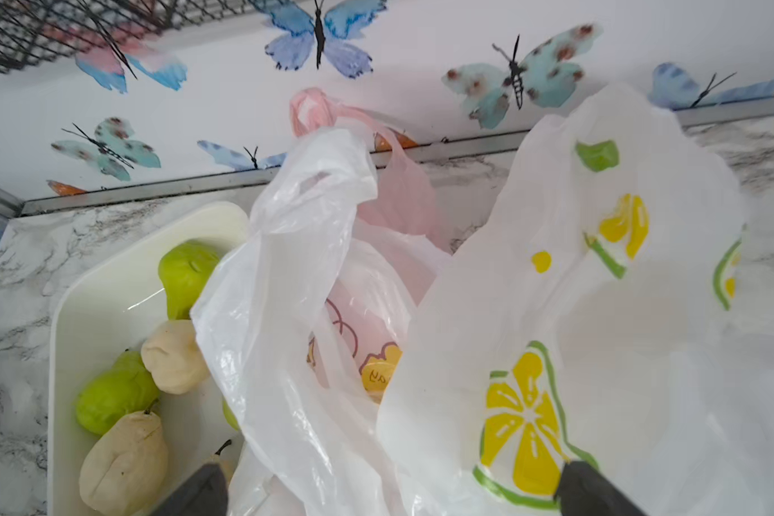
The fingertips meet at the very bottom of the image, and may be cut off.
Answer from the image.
lateral move to align with the green pear seen at column 188, row 264: 211 mm to the left.
